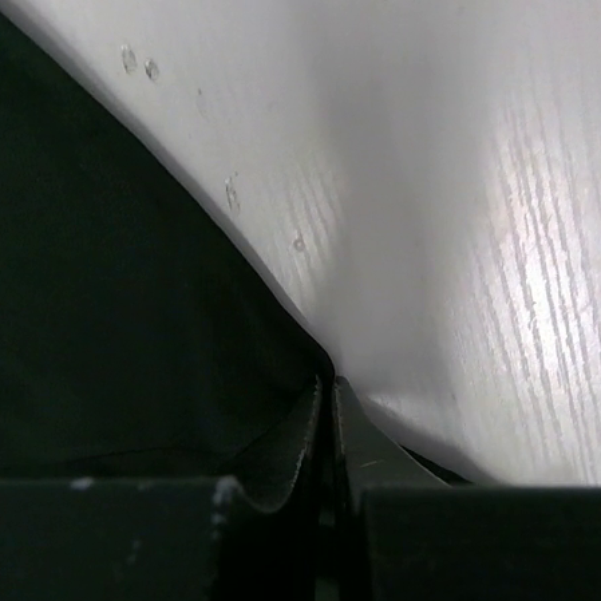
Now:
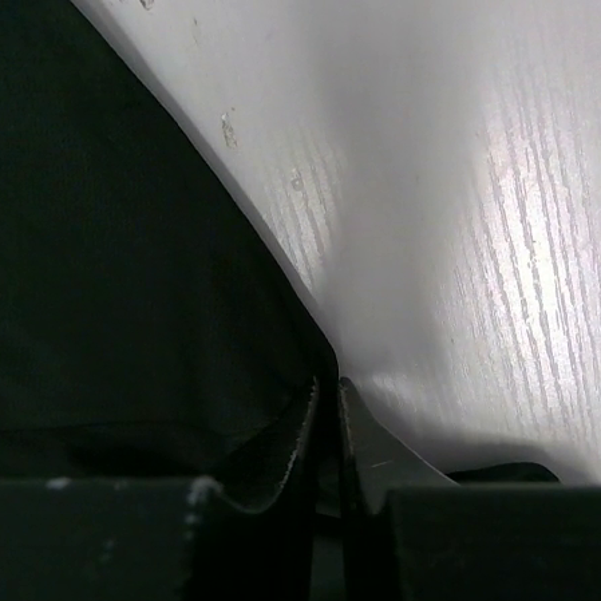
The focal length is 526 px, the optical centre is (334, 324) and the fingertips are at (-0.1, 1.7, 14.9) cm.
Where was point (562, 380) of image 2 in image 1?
[564, 437]
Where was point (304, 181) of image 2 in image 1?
[306, 242]
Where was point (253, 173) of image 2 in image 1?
[257, 232]
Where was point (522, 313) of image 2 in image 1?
[523, 372]
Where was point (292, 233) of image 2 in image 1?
[294, 285]
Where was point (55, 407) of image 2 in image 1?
[58, 444]
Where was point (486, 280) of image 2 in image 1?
[487, 339]
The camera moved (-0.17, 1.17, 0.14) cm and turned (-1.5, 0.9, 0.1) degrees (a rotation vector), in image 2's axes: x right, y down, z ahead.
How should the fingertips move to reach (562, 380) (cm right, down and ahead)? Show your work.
Same point in image 1: (564, 437)
Lens distortion: small
With the camera's turn undone = (564, 437) rotated by (1.5, -0.9, -0.1) degrees = (553, 422)
Shift in y = 422 - 380 = 42 px
Pixels from centre = 422 - 324 = 98 px
Depth = (focal length · move down - pixels from centre · move ahead) / shift = (526 · 1.17 - 98 · 0.14) / 42 = (615.42 - 13.72) / 42 = 601.7 / 42 = 14.3 cm
Right of the camera = (x - centre x) · depth / focal length = (562 - 334) · 14.3 / 526 = 6.2 cm
Down from the camera = (y - centre y) · depth / focal length = (380 - 324) · 14.3 / 526 = 1.5 cm
Offset = (right, down, depth) - fingertips = (6.2, 1.5, 14.3) - (-0.1, 1.7, 14.9) = (6.3, -0.2, -0.6) cm
Between the fingers? no
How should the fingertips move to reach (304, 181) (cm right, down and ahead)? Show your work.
Same point in image 1: (306, 242)
Lens distortion: small
With the camera's turn undone = (306, 242) rotated by (1.5, -0.9, -0.1) degrees = (297, 228)
Shift in y = 228 - 181 = 47 px
Pixels from centre = 228 - 324 = -96 px
Depth = (focal length · move down - pixels from centre · move ahead) / shift = (526 · 1.17 - (-96) · 0.14) / 47 = (615.42 - (-13.44)) / 47 = 628.86 / 47 = 13.4 cm
Right of the camera = (x - centre x) · depth / focal length = (304 - 334) · 13.4 / 526 = -0.8 cm
Down from the camera = (y - centre y) · depth / focal length = (181 - 324) · 13.4 / 526 = -3.6 cm
Offset = (right, down, depth) - fingertips = (-0.8, -3.6, 13.4) - (-0.1, 1.7, 14.9) = (-0.7, -5.3, -1.5) cm
Between the fingers? no
